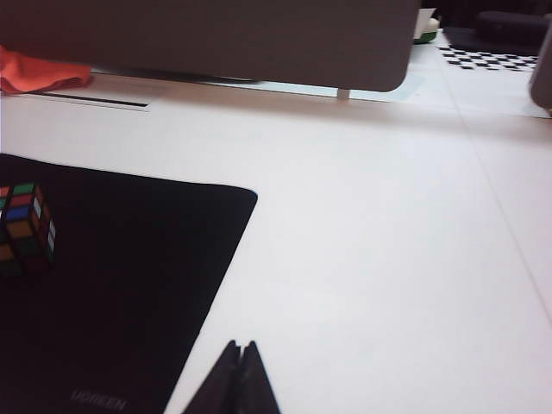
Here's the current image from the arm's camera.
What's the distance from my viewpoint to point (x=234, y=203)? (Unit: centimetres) 43.3 centimetres from the camera.
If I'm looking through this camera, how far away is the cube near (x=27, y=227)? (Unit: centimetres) 31.3 centimetres.
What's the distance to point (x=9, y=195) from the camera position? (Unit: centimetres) 33.1 centimetres.
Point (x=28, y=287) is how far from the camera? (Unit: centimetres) Approximately 32.4 centimetres.
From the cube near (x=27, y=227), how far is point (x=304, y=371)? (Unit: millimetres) That's roughly 243 millimetres.
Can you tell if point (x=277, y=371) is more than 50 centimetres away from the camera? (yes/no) no
